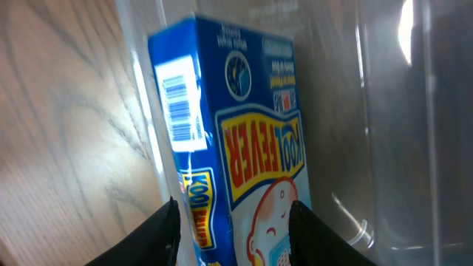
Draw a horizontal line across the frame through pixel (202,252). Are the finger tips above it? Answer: Yes.
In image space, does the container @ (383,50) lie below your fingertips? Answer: No.
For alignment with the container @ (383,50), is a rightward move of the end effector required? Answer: Yes.
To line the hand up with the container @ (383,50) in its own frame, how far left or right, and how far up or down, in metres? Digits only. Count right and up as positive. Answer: 0.107, 0.053
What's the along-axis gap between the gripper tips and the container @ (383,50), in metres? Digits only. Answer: 0.110
